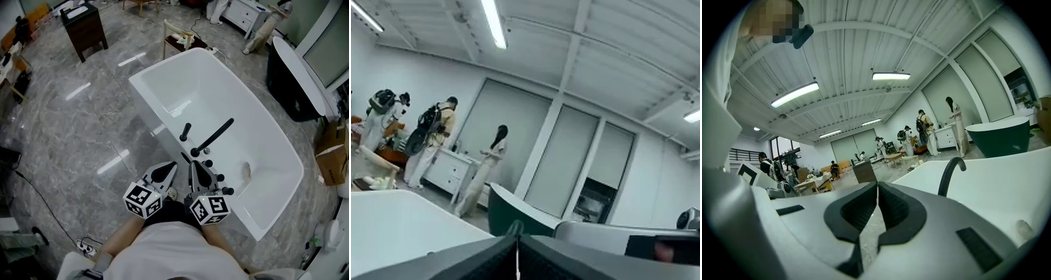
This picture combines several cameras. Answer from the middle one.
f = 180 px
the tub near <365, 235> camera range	0.58 m
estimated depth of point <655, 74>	2.16 m
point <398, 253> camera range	0.77 m
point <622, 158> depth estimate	3.30 m
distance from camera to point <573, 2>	1.74 m
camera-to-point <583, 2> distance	1.52 m
